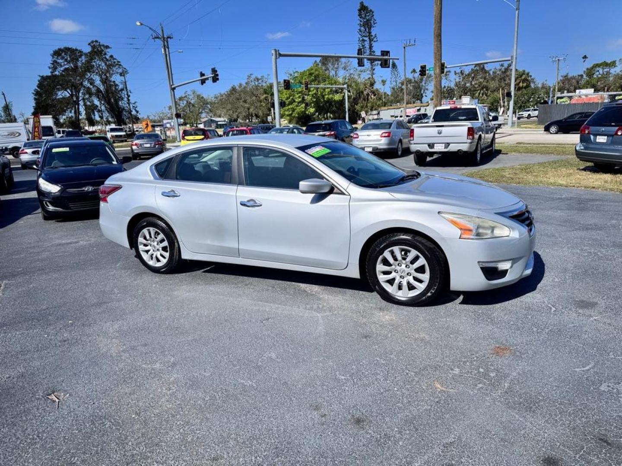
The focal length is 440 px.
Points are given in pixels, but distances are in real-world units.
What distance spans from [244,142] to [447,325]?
281 cm

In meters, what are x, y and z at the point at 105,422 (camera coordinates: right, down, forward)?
(-1.28, 1.18, 2.78)

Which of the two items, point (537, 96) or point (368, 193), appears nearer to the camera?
point (368, 193)

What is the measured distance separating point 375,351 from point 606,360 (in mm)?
1631

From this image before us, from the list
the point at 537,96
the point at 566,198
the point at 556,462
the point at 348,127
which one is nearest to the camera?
the point at 556,462

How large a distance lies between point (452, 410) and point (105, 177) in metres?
8.27

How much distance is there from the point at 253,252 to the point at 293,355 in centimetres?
151

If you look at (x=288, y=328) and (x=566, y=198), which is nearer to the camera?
(x=288, y=328)

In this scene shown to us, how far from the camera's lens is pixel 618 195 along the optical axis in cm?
862

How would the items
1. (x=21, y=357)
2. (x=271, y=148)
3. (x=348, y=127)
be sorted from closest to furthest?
(x=21, y=357) → (x=271, y=148) → (x=348, y=127)

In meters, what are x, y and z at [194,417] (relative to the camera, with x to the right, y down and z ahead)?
(-0.73, 1.16, 2.79)

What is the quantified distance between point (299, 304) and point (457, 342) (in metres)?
1.52

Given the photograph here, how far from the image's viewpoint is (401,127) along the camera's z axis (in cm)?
1870

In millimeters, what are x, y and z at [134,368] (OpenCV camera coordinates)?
(-1335, 1030, 3373)

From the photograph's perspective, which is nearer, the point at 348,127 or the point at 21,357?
the point at 21,357

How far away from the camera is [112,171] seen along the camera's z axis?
365 inches

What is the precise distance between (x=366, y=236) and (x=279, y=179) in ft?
3.66

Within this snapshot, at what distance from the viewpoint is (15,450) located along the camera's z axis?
2.57 metres

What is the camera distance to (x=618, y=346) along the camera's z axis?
3.34 m

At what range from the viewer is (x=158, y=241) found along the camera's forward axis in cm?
525

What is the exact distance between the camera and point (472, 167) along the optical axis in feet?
46.1

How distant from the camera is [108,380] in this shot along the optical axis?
10.6 feet

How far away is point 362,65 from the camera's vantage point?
34.7m
